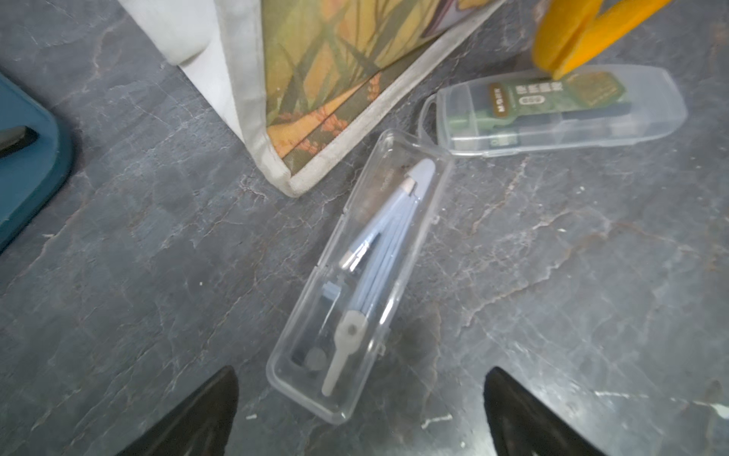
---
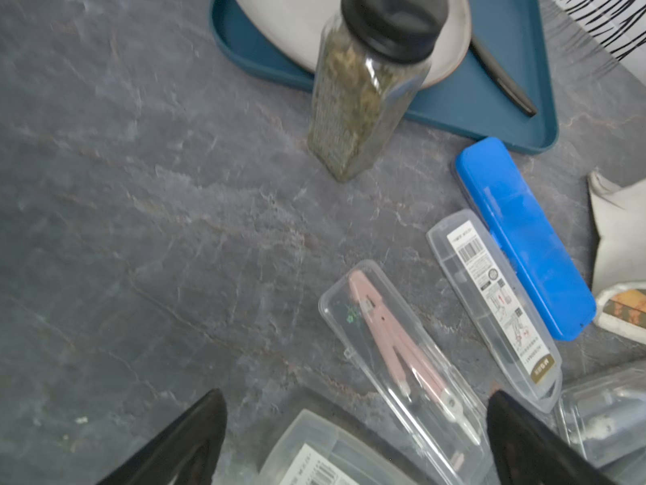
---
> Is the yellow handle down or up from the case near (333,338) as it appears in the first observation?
up
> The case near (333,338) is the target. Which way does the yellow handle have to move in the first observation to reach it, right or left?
left
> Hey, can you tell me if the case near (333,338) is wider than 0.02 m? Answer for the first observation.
yes
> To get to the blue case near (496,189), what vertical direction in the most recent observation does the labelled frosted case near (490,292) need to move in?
up
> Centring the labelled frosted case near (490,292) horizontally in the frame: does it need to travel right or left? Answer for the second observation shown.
left
